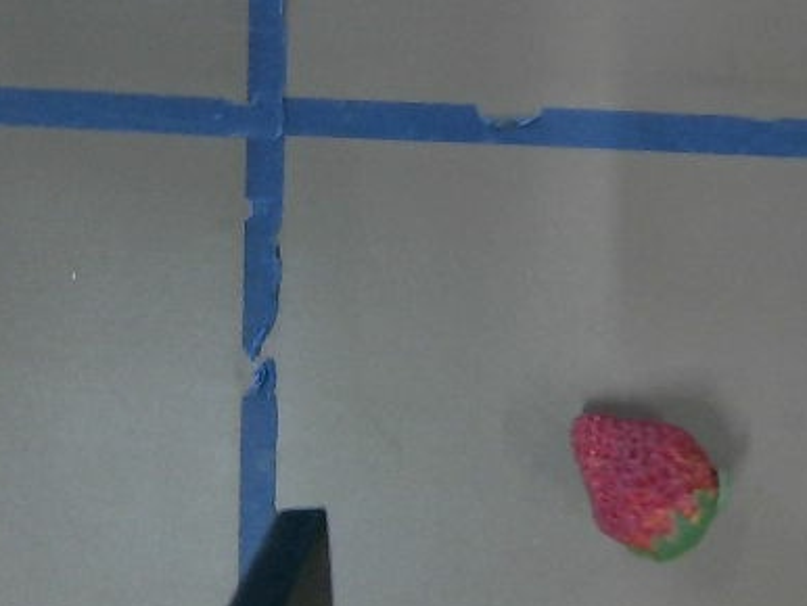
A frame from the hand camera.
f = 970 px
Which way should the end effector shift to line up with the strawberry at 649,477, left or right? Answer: Right.
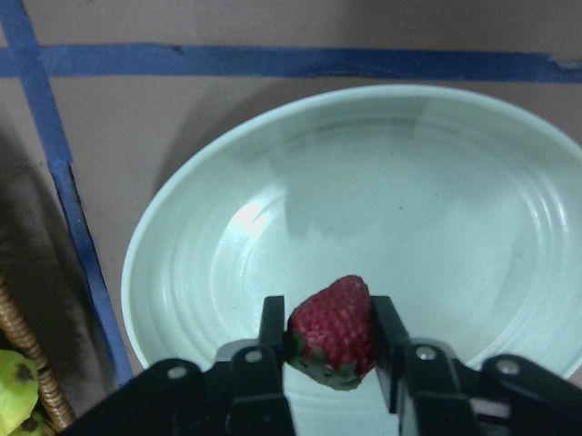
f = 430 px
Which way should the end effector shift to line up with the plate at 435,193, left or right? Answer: Right.
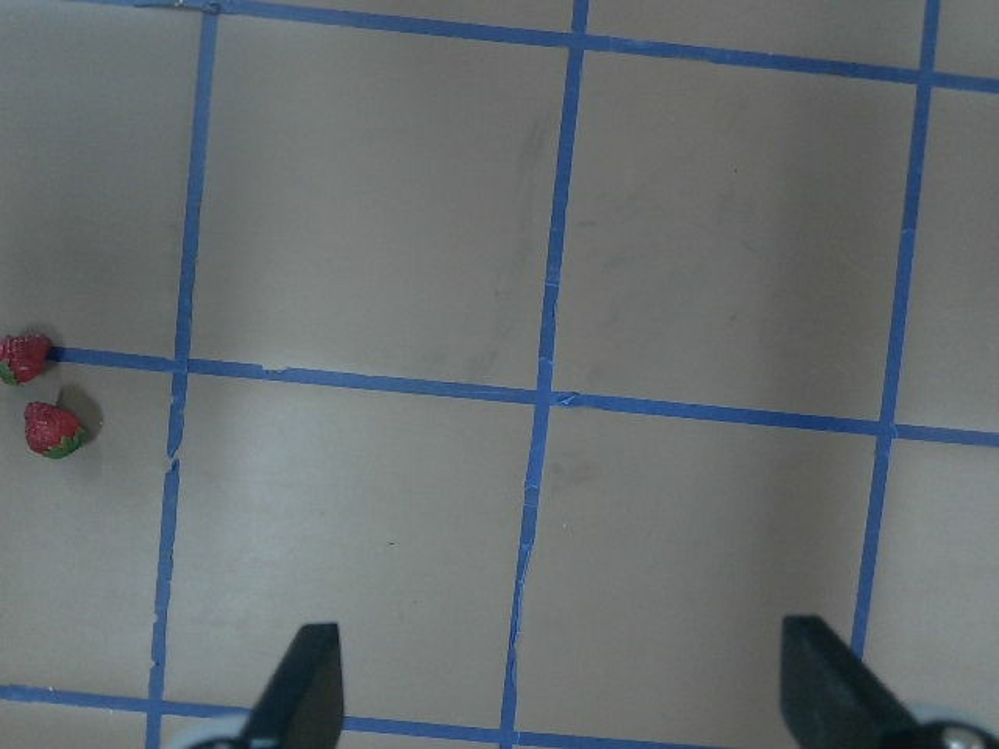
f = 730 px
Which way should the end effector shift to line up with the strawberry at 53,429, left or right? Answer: Left.
